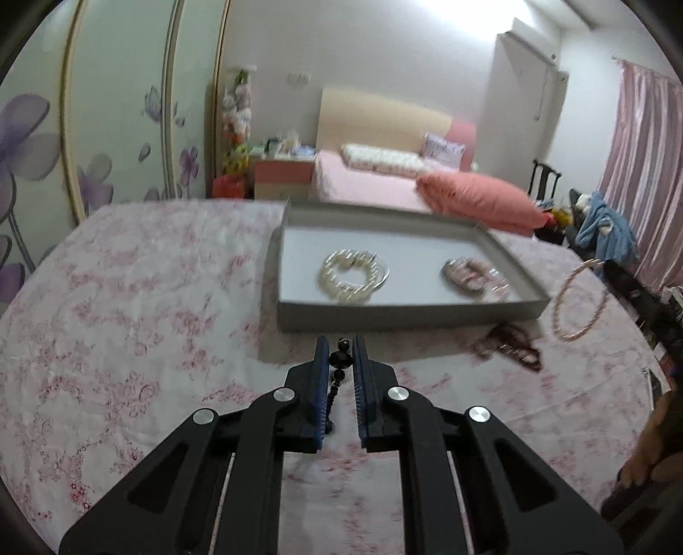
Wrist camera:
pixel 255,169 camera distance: 179.8 cm
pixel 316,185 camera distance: 164.4 cm
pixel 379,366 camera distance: 9.6 cm
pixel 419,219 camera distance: 39.8 cm
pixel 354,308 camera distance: 20.4 cm
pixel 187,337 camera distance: 18.9 cm
